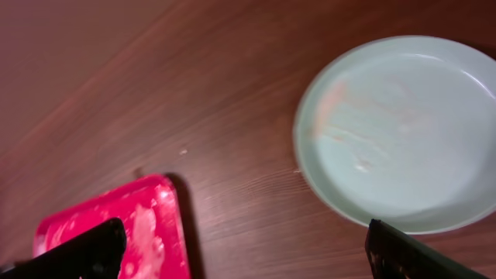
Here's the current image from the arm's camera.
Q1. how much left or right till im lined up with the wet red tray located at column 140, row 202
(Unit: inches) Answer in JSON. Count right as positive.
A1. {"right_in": -6.8}

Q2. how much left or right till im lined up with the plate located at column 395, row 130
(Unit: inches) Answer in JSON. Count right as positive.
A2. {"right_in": 6.0}

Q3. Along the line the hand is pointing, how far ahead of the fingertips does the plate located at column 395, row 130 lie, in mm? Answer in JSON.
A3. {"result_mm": 166}

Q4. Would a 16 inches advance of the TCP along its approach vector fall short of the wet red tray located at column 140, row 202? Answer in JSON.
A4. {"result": false}

